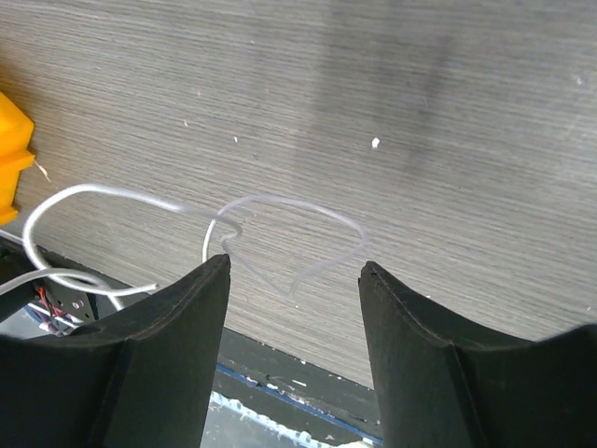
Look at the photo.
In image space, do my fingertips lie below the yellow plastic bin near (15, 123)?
Yes

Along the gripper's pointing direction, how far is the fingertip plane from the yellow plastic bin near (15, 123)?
Approximately 12.6 centimetres

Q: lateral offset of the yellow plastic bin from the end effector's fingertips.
19.1 centimetres left

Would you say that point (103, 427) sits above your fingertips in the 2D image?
No

